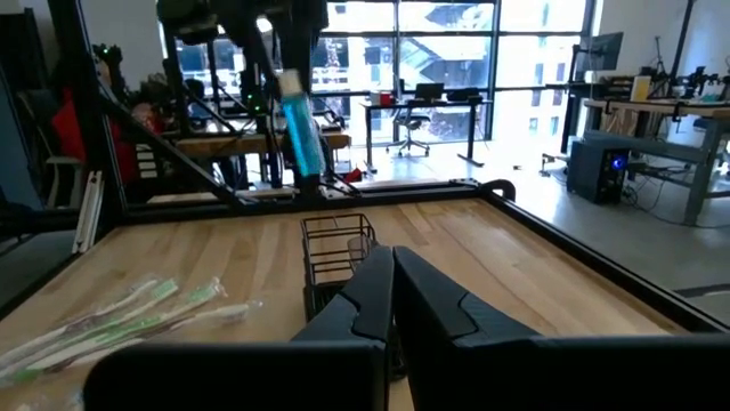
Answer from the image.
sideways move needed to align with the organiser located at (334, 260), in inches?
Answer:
left by 2.1
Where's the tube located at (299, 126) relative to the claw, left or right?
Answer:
left
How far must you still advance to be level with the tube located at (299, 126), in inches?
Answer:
7.9
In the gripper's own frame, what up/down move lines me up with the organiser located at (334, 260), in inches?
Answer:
down by 8.3
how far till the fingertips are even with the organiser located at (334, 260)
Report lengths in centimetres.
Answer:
37.7
